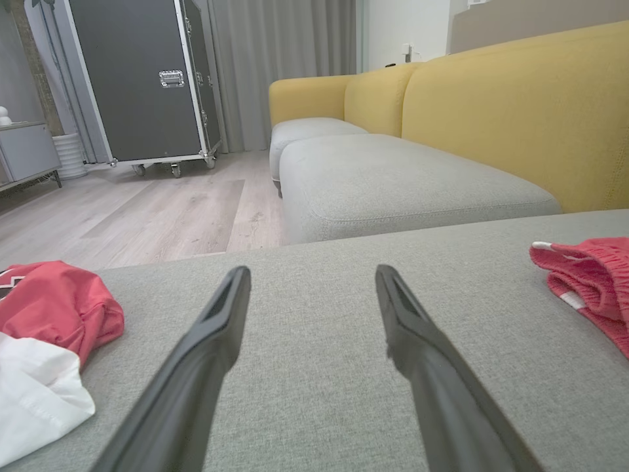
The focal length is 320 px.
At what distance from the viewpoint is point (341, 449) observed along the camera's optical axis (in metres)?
0.17

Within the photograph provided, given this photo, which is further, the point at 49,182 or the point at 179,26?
the point at 49,182

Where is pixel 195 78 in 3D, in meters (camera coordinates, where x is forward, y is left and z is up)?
(2.384, 0.877, 1.164)

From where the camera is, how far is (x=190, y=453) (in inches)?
2.30

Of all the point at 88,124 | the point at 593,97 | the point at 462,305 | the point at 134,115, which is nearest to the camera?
the point at 462,305

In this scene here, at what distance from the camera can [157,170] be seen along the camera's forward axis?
280.2 centimetres

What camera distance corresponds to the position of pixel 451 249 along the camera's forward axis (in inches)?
14.68

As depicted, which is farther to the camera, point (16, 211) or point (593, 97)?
point (16, 211)

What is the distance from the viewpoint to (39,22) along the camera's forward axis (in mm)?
2694

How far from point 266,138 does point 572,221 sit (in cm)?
343.1

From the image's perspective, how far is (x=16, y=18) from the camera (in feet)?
7.65

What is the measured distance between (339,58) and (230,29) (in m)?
1.13

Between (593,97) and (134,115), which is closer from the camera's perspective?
(593,97)

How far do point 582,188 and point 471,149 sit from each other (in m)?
0.42

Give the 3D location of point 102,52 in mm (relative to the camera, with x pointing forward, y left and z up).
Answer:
(2122, 1417, 1233)

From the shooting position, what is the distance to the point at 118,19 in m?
2.06

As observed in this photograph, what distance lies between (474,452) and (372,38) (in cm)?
336.9

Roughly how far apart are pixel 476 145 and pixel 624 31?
0.45 metres

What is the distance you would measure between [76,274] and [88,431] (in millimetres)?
138

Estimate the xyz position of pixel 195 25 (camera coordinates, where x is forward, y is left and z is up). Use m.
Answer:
(2.564, 0.945, 1.678)

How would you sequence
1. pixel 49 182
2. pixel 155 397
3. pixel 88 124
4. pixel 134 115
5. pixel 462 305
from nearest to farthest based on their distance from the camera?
pixel 155 397, pixel 462 305, pixel 134 115, pixel 49 182, pixel 88 124

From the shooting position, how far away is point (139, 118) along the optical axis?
232.1 cm

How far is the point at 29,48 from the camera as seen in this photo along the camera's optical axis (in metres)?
2.43
